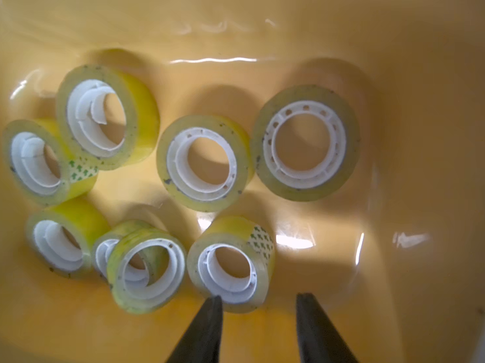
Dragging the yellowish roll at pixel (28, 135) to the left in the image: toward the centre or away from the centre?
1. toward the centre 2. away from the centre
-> 2
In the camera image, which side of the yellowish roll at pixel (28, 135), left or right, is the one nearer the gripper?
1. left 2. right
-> 2
